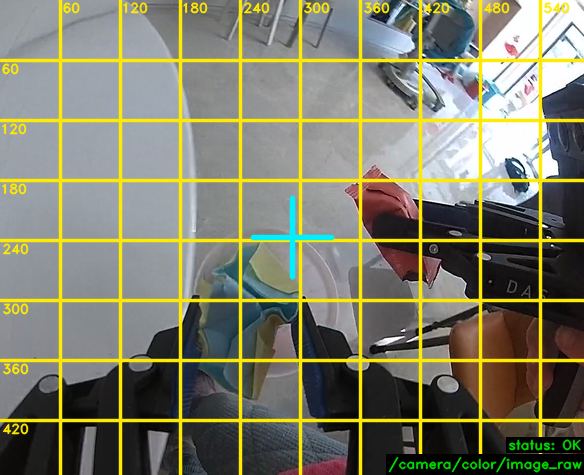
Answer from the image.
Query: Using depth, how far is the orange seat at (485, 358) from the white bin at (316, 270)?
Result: Just about 69.7 cm.
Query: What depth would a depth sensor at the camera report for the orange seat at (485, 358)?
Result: Looks like 77.2 cm.
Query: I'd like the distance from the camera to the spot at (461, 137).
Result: Looks like 247.5 cm.
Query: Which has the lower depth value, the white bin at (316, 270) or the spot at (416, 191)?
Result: Pretty sure it's the white bin at (316, 270).
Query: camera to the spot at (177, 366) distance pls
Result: The depth is 7.3 cm.
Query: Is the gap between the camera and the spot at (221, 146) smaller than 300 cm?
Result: Yep
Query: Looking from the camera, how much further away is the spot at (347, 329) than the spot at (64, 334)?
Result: 98.7 cm, approximately.
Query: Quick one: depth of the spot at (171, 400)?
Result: Maybe 6.2 cm.
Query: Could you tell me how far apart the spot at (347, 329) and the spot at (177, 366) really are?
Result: Roughly 115.1 cm.
